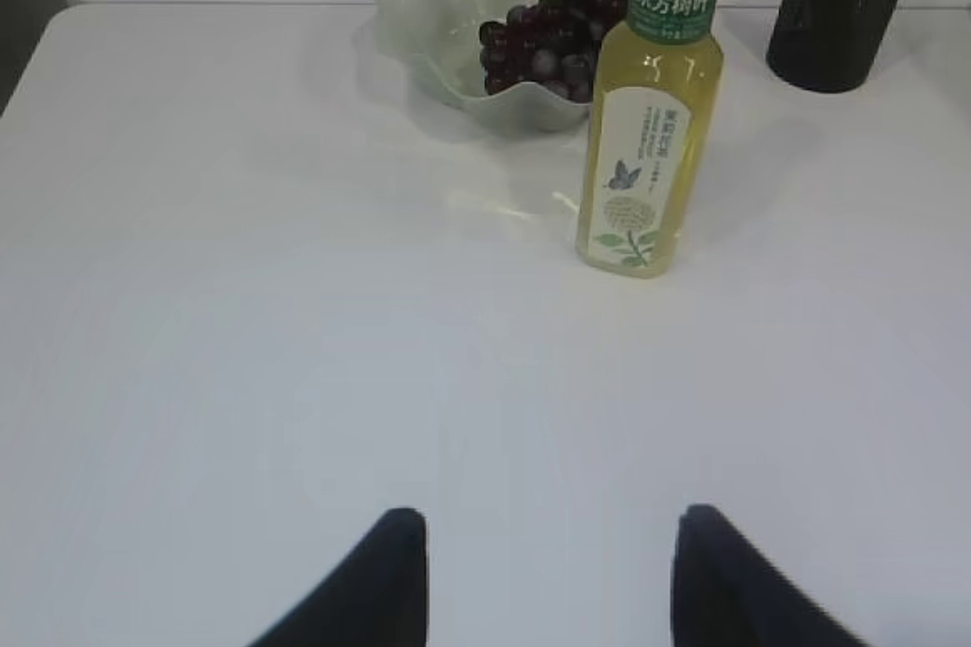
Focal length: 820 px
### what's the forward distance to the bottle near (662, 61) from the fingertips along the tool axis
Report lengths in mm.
269

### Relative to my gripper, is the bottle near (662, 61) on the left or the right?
right

